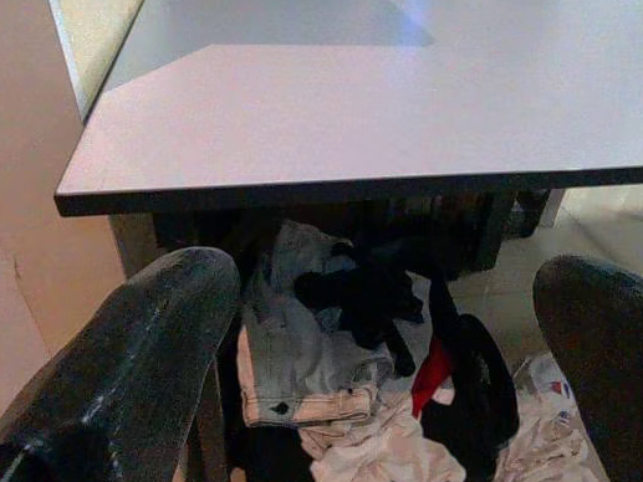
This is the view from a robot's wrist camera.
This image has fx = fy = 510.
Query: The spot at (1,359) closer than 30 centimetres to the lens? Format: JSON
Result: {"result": false}
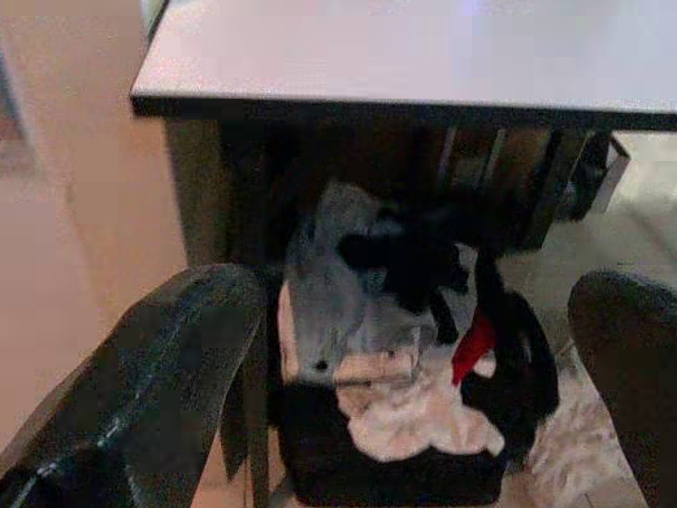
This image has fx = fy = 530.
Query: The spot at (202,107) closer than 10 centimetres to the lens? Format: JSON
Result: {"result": false}
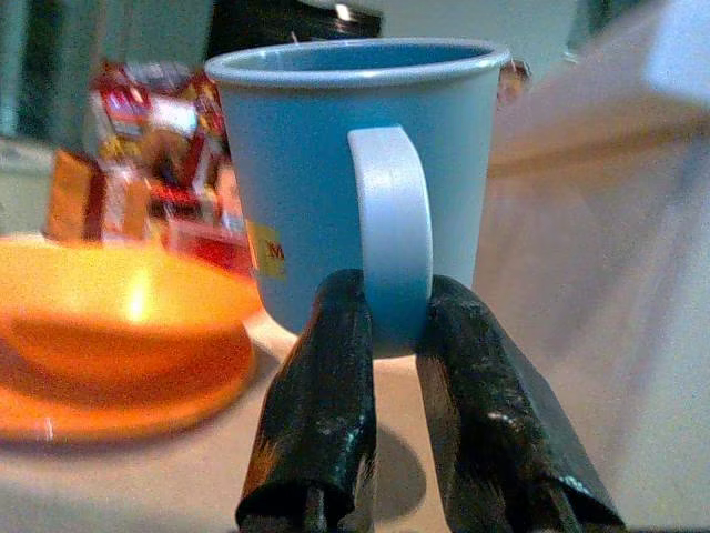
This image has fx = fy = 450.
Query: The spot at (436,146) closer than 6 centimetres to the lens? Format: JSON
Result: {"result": false}
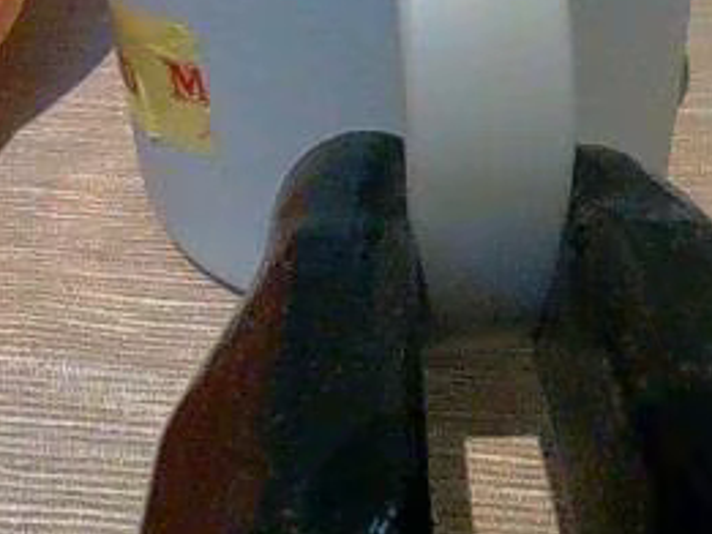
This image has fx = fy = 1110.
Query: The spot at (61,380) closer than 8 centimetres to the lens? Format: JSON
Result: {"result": false}
